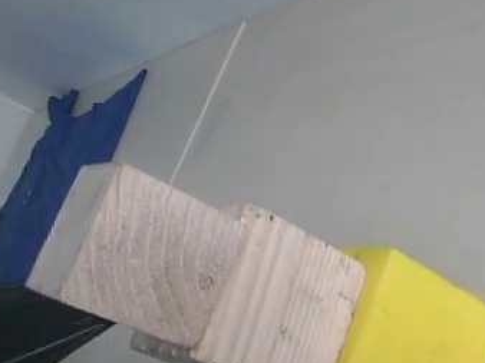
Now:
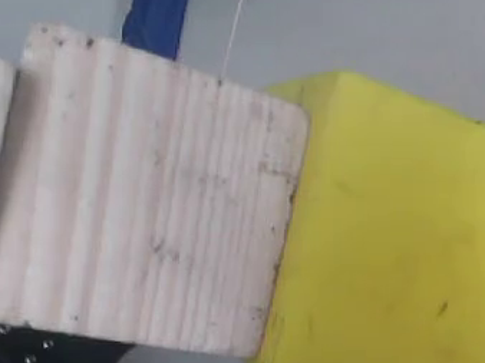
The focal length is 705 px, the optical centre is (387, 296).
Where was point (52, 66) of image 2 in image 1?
[252, 227]
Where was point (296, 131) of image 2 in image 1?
[362, 277]
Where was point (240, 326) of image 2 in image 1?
out of view
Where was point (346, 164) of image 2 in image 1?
[388, 298]
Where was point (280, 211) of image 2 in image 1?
[346, 320]
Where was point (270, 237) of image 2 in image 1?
[339, 334]
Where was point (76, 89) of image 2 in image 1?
[264, 241]
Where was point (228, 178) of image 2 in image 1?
[324, 298]
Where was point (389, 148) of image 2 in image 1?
[411, 293]
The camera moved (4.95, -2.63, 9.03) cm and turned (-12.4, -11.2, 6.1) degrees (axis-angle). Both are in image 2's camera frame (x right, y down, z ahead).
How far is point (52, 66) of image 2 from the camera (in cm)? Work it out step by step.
In image 1: (252, 227)
Lens distortion: small
With the camera's turn undone = (252, 227) rotated by (12.4, 11.2, -6.1) degrees = (374, 78)
Parallax in x = 374 - 52 = 322 px
Pixels from centre = 374 - 387 = -13 px
Depth = (focal length · move right - pixels from centre · move ahead) / parallax = (705 · 4.95 - (-13) · 9.03) / 322 = (3489.75 - (-117.39)) / 322 = 3607.14 / 322 = 11.2 cm
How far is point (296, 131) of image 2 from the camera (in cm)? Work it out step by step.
In image 1: (362, 277)
Lens distortion: small
With the camera's turn undone = (362, 277) rotated by (12.4, 11.2, -6.1) degrees = (492, 115)
Parallax in x = 492 - 296 = 196 px
Pixels from centre = 492 - 387 = 105 px
Depth = (focal length · move right - pixels from centre · move ahead) / parallax = (705 · 4.95 - 105 · 9.03) / 196 = (3489.75 - 948.15) / 196 = 2541.6 / 196 = 13.0 cm
